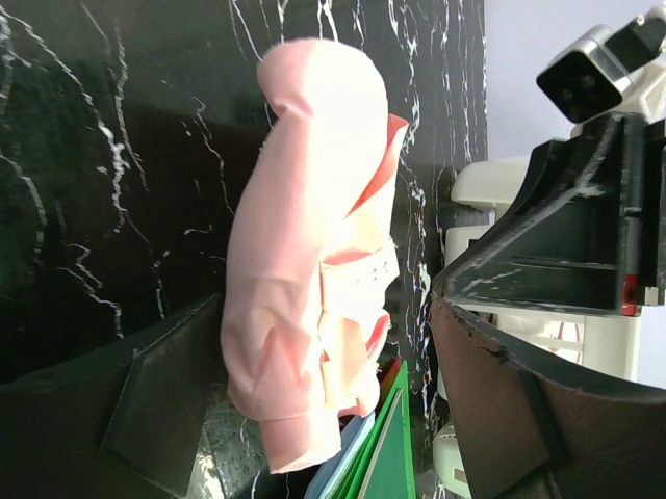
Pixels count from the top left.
Does the ray from the fingers go within 3.2 cm of the crumpled pink bra near (312, 209)? Return JSON.
Answer: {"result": false}
